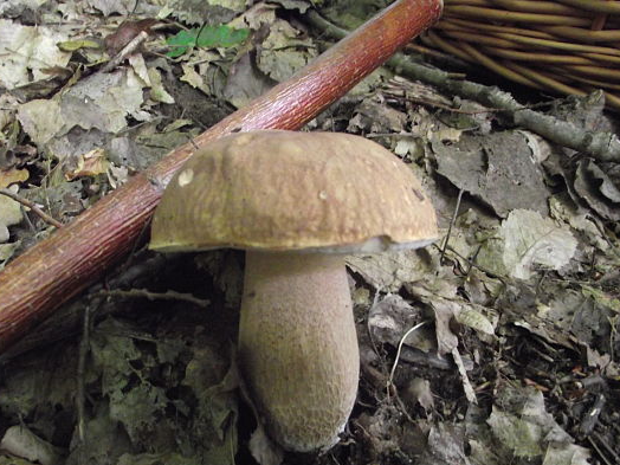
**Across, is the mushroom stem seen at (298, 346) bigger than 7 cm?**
nope

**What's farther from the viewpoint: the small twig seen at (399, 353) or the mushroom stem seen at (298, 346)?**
small twig

